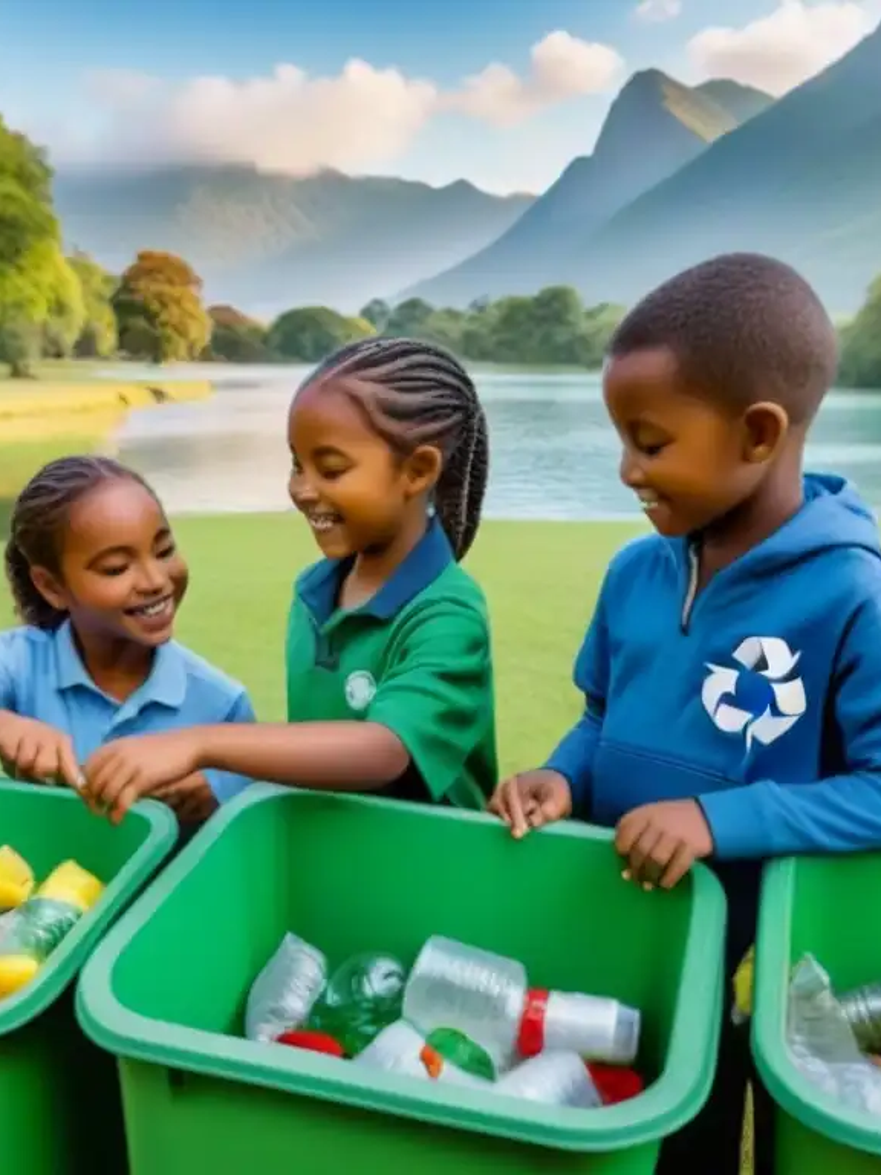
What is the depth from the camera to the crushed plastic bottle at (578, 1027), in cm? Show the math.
Opposite edges: (519, 1022), (639, 1035)
Real size across the view ~ 9.7 cm
Size in the image = sqrt((639 - 519)**2 + (1035 - 1022)**2) = 121 px
Focal length ~ 1090 px
Distance from the camera = focal length * real size / size in the image = 1090 * 9.7 / 121 = 87.4 cm
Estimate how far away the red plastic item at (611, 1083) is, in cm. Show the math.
Opposite edges: (593, 1082), (644, 1082)
Real size across the view ~ 4.0 cm
Size in the image = 644 - 593 = 51 px
Distance from the camera = focal length * real size / size in the image = 1090 * 4.0 / 51 = 85.5 cm
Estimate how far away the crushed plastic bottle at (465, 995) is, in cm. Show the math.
Opposite edges: (407, 979), (520, 1022)
Real size across the view ~ 10.0 cm
Size in the image = sqrt((520 - 407)**2 + (1022 - 979)**2) = 121 px
Distance from the camera = focal length * real size / size in the image = 1090 * 10.0 / 121 = 90.1 cm
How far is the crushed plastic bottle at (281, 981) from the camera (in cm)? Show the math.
Opposite edges: (312, 944), (250, 1040)
Real size across the view ~ 9.7 cm
Size in the image = sqrt((312 - 250)**2 + (1040 - 944)**2) = 114 px
Distance from the camera = focal length * real size / size in the image = 1090 * 9.7 / 114 = 92.7 cm
